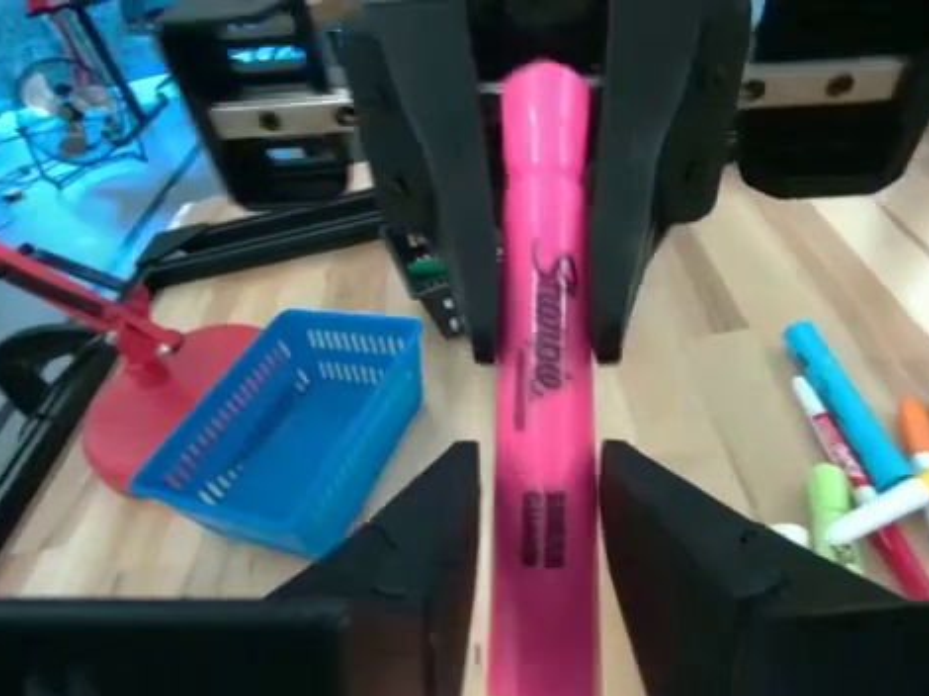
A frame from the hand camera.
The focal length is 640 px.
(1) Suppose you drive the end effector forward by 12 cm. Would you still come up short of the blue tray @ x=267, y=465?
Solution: yes
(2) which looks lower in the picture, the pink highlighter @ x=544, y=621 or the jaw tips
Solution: the pink highlighter @ x=544, y=621
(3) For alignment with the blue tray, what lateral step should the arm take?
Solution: 14.6 cm left
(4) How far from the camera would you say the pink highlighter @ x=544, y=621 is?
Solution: 9.6 cm
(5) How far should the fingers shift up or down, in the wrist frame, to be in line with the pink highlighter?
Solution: 1.4 cm down
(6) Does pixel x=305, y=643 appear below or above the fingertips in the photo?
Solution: below
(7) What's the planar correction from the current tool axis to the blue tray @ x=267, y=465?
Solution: 14.6 cm left; 14.1 cm down
